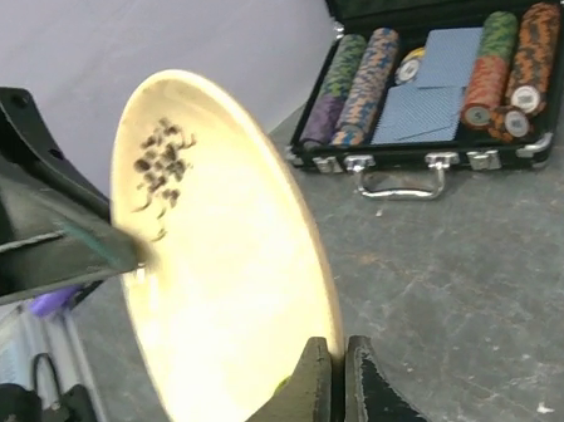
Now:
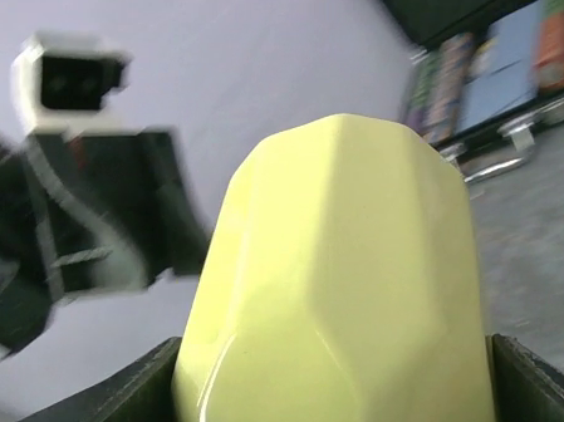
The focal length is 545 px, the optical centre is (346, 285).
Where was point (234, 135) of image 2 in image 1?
[109, 55]
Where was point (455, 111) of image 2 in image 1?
[373, 115]
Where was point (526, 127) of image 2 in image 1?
[448, 166]
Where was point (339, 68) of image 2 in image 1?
[251, 14]
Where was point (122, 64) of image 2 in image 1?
moved
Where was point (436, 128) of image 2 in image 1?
[349, 129]
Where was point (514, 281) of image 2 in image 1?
[406, 322]
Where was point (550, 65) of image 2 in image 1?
[479, 109]
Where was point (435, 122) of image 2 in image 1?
[349, 121]
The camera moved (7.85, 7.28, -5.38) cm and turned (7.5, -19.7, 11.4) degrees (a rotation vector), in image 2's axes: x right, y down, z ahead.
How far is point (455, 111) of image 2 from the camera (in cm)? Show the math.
Same point in image 1: (373, 115)
Lens distortion: small
Without the rotation = (373, 115) rotated by (-7.5, 19.7, -11.4) degrees = (537, 161)
Parallax in x = 537 − 455 = 82 px
Pixels from centre = 537 − 346 = 191 px
Depth = (focal length × move right − pixels from centre × move ahead) / parallax = (545 × 7.85 − 191 × (-5.38)) / 82 = (4278.25 − (-1027.58)) / 82 = 5305.83 / 82 = 64.7 cm
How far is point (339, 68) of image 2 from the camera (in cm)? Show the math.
Same point in image 1: (251, 14)
Lens distortion: small
Without the rotation = (251, 14) rotated by (-7.5, 19.7, -11.4) degrees = (397, 105)
Parallax in x = 397 − 339 = 58 px
Pixels from centre = 397 − 346 = 51 px
Depth = (focal length × move right − pixels from centre × move ahead) / parallax = (545 × 7.85 − 51 × (-5.38)) / 58 = (4278.25 − (-274.38)) / 58 = 4552.63 / 58 = 78.5 cm
